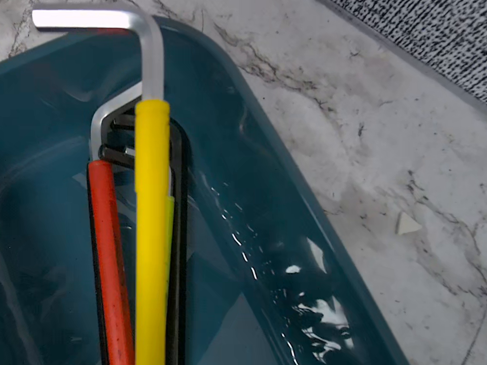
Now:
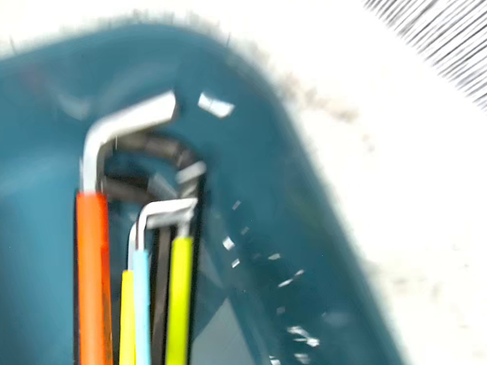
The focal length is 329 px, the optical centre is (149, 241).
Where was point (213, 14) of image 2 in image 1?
[189, 14]
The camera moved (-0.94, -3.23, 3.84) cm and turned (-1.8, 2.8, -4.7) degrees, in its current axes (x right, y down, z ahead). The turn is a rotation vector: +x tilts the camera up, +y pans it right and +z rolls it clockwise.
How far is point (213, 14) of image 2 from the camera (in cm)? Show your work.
In image 1: (189, 14)
Lens distortion: small, but non-square pixels can throw off triangulation
Depth by eye ≈ 20.6 cm
